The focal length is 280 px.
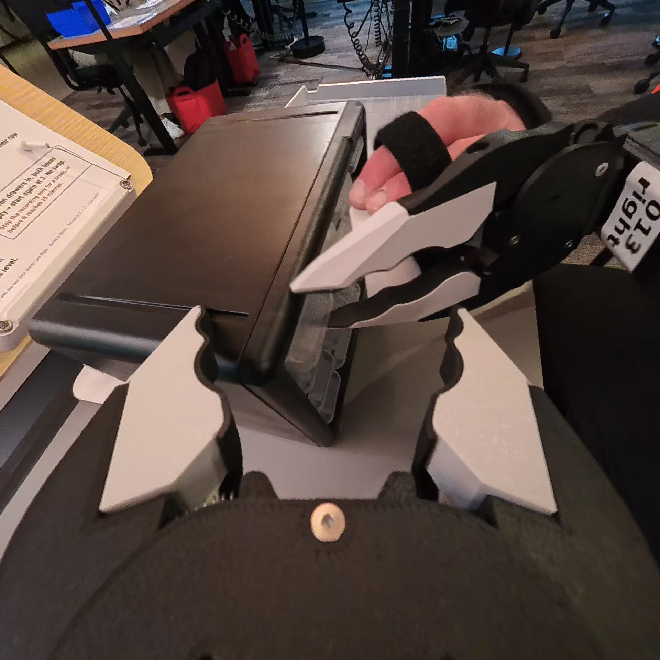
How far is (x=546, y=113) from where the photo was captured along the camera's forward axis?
0.504 ft

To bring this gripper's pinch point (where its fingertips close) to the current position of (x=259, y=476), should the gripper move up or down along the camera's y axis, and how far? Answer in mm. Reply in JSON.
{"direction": "down", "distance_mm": 47}

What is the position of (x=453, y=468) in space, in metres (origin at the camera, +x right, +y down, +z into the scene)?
(0.028, 0.032, 0.064)

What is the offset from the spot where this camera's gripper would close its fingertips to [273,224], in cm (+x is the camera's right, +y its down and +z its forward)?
(-3.5, -4.9, 1.9)

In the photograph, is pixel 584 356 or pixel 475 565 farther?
pixel 584 356

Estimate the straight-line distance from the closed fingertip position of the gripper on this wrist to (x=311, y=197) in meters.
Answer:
0.08

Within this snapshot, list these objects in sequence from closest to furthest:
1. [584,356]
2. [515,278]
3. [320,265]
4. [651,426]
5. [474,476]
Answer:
[474,476]
[320,265]
[515,278]
[651,426]
[584,356]

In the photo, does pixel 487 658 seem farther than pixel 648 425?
No

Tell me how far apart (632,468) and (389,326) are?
262 mm

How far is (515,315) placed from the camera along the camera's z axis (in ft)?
1.14

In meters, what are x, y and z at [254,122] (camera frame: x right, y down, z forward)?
(-0.069, -0.189, 0.251)

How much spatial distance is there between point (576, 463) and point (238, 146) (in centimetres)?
28.2

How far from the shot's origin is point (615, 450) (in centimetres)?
26.1

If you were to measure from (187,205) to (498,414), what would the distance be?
0.22 m

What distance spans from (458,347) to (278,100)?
3249mm

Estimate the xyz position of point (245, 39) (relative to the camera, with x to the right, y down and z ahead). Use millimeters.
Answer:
(-820, -2826, 2692)

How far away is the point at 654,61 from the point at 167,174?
10.440 ft

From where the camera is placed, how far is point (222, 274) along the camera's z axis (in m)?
0.16

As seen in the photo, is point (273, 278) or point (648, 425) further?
point (648, 425)

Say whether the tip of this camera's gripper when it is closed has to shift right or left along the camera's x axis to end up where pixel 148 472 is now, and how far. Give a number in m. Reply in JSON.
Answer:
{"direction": "left", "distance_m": 0.040}

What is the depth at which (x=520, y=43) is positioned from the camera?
7.670ft

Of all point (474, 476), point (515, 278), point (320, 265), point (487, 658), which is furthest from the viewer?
point (515, 278)

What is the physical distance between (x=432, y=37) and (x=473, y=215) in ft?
10.13

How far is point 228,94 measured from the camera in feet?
9.07

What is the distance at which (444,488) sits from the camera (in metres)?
0.07

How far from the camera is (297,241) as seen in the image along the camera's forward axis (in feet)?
0.53

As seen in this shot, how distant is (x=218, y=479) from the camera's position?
72mm
